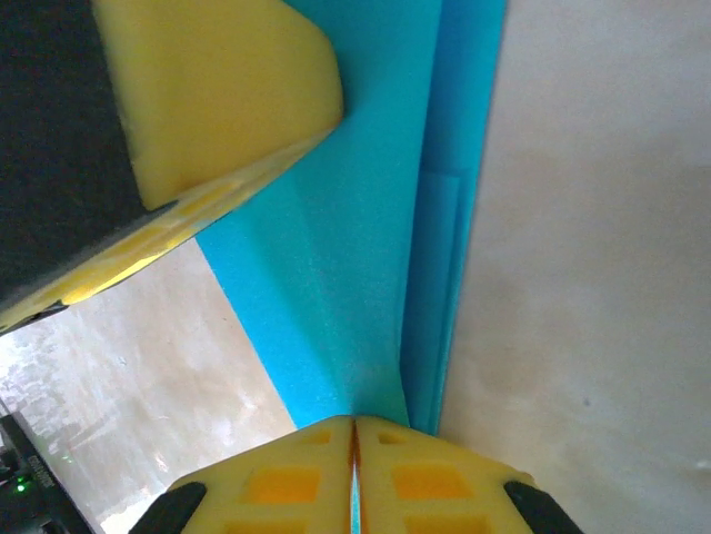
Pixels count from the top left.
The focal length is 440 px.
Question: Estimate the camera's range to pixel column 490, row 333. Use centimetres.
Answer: 7.1 cm

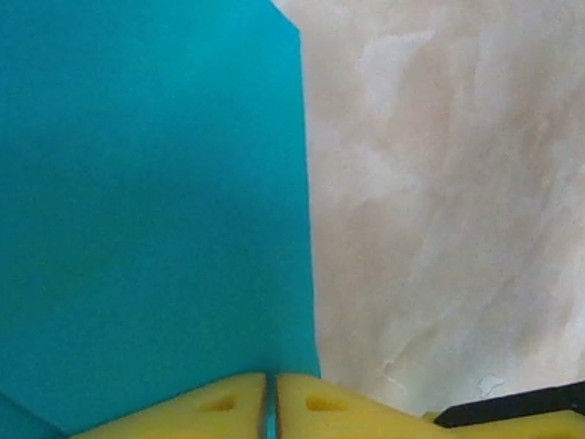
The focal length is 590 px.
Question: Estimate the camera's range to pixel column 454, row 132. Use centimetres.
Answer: 12.2 cm

